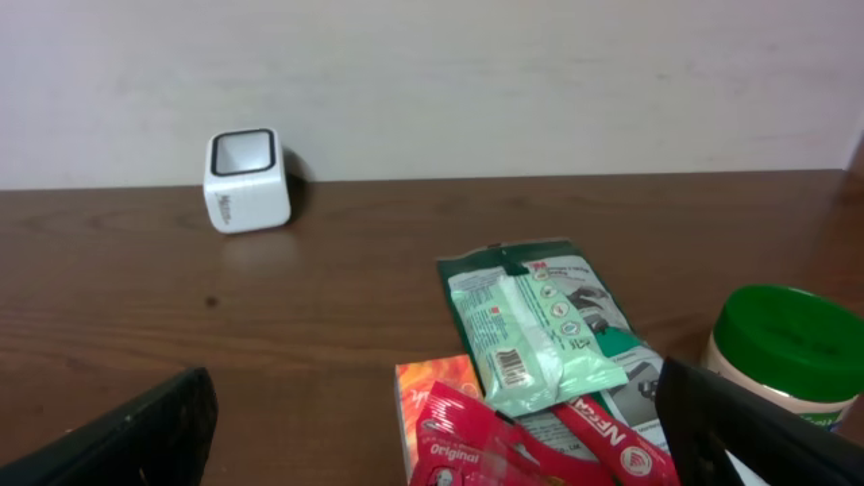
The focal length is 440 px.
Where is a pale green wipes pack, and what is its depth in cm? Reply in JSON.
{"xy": [542, 363], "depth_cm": 26.0}
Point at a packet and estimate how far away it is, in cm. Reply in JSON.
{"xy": [478, 450], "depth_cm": 21.9}
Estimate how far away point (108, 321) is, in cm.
37.8
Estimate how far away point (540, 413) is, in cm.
26.6
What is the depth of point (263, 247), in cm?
47.5
